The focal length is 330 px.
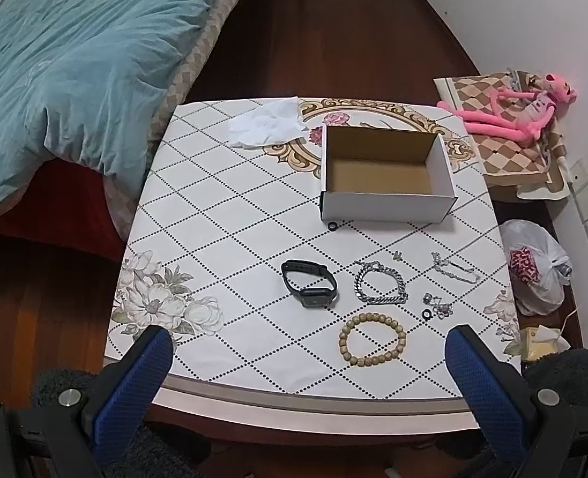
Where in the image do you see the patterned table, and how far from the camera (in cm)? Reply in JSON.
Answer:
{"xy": [209, 232], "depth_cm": 46.4}

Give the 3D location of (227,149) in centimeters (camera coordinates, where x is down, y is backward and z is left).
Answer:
(-15.1, -53.4, 11.3)

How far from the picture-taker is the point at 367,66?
1.339 m

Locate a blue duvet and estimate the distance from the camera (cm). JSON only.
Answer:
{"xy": [54, 71], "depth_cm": 41.8}

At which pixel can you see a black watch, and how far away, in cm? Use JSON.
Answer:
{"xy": [310, 284], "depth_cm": 42.3}

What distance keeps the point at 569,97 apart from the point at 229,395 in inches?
44.25

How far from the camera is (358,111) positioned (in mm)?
567

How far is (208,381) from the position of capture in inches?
14.54

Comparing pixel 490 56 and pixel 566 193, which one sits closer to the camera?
pixel 566 193

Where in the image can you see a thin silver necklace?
[454, 268]

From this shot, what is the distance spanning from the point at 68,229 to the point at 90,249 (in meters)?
0.078

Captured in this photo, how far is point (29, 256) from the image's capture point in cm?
96.5

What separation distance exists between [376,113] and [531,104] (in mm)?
642

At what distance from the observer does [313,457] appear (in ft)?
2.240

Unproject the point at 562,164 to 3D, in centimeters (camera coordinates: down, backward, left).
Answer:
(-22.5, -74.6, -82.2)

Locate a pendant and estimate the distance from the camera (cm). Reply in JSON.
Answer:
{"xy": [437, 308], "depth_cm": 39.9}

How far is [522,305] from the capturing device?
0.782m

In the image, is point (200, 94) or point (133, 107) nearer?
point (133, 107)

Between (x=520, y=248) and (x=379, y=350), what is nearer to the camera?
(x=379, y=350)

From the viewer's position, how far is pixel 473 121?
0.861 meters

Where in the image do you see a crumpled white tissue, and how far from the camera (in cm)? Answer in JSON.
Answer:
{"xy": [266, 123], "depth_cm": 54.9}

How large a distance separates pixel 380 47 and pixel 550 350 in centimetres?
151.7

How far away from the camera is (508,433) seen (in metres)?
0.062
